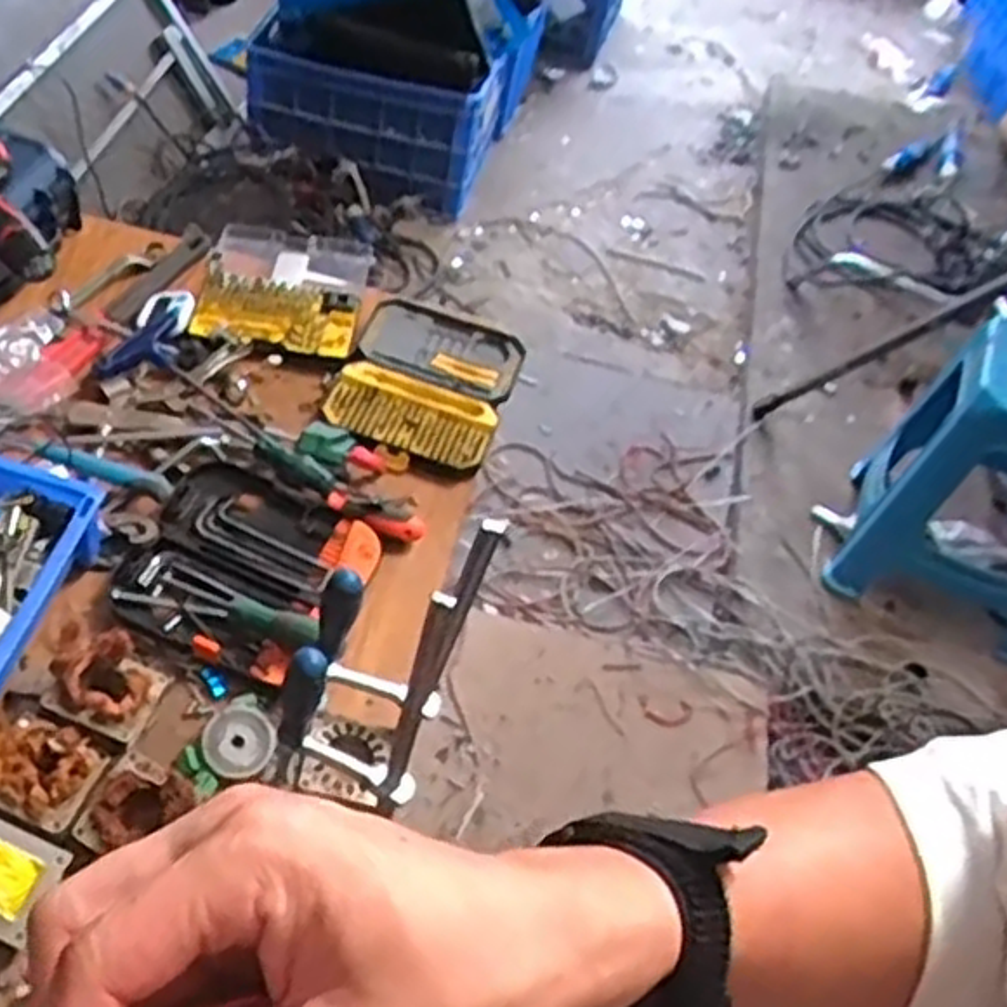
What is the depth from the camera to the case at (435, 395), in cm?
119.2
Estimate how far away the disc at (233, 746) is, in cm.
89.6
